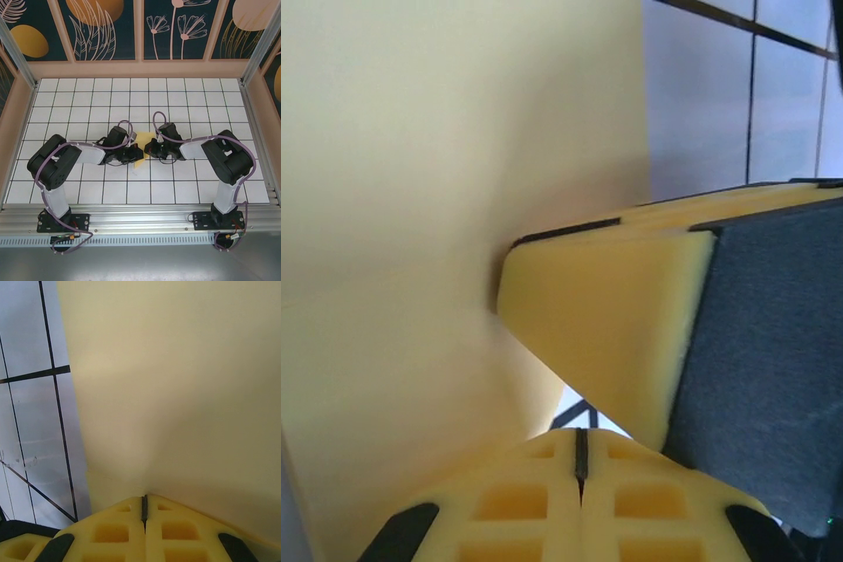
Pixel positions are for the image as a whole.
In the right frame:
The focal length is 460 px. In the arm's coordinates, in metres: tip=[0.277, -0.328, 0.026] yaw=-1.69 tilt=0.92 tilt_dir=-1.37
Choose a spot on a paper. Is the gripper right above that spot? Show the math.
Paper: pixel (426, 176)
Going straight down, the gripper lands at: (525, 427)
Offset right in the picture: about -0.022 m
Offset up in the picture: about 0.054 m
Picture right, in the arm's axes = (cos(yaw), sin(yaw)) = (cos(-1.69), sin(-1.69)) = (-0.119, -0.993)
Picture up, in the arm's axes = (-sin(yaw), cos(yaw)) = (0.993, -0.119)
Move = offset right * picture right + offset up * picture up = -0.022 * (-0.119, -0.993) + 0.054 * (0.993, -0.119) = (0.056, 0.015) m
Goal = tip + move = (0.277, -0.328) + (0.056, 0.015) = (0.333, -0.313) m
Length of the move = sqrt(0.056^2 + 0.015^2) = 0.058 m
Lined up (within 0.02 m)? 0.058 >= 0.02, so no
